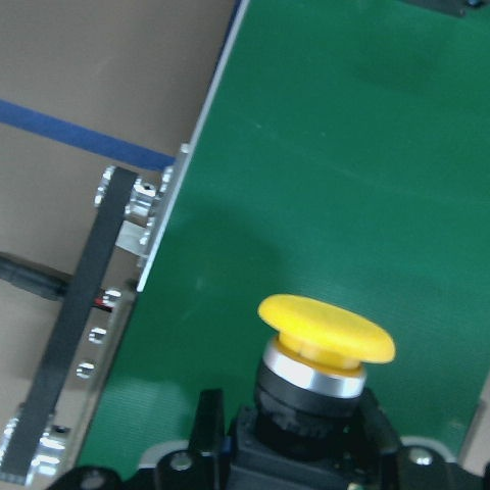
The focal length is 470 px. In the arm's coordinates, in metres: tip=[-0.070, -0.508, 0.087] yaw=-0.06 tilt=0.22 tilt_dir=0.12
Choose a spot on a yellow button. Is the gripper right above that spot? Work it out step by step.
Yellow button: at (325, 334)
Going straight down, the gripper lands at: (268, 393)
Error right in the picture ≈ 0.002 m
Error up in the picture ≈ 0.037 m
Picture right, in the arm's axes = (cos(yaw), sin(yaw)) = (cos(-0.06), sin(-0.06)) = (0.998, -0.060)
Picture up, in the arm's axes = (-sin(yaw), cos(yaw)) = (0.060, 0.998)
Move = error right × picture right + error up × picture up = 0.002 × (0.998, -0.060) + 0.037 × (0.060, 0.998) = (0.004, 0.037) m
Target = tip + move = (-0.070, -0.508) + (0.004, 0.037) = (-0.066, -0.471) m
Distance to move = √(0.004² + 0.037²) = 0.037 m
Lined up (within 0.02 m)? 0.037 ≥ 0.02, so no
